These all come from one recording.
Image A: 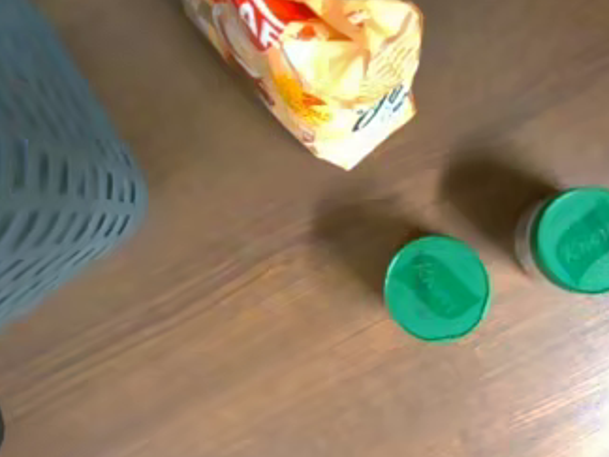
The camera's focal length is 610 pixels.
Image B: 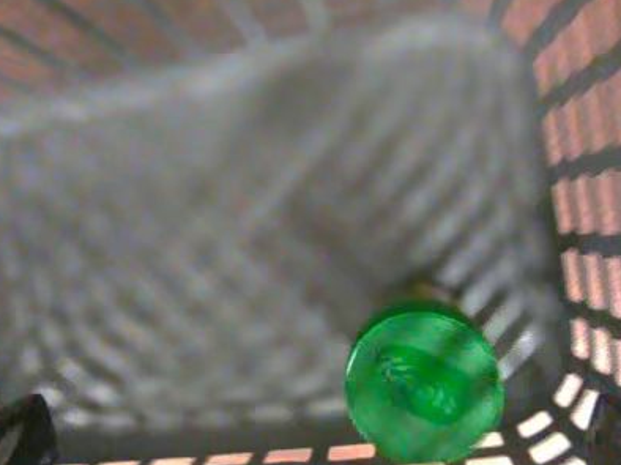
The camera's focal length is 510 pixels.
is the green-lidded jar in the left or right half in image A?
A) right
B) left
A) right
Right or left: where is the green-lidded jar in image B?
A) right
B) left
A) right
